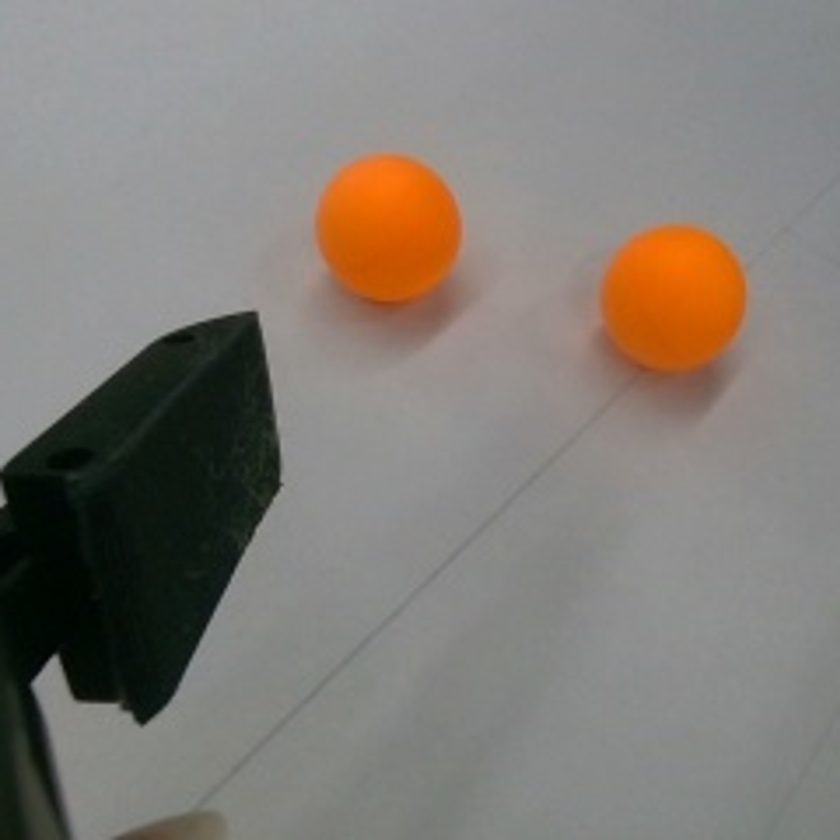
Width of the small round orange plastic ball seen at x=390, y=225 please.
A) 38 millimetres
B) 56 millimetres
A)
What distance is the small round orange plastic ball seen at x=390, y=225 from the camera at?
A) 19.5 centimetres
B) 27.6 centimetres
A)
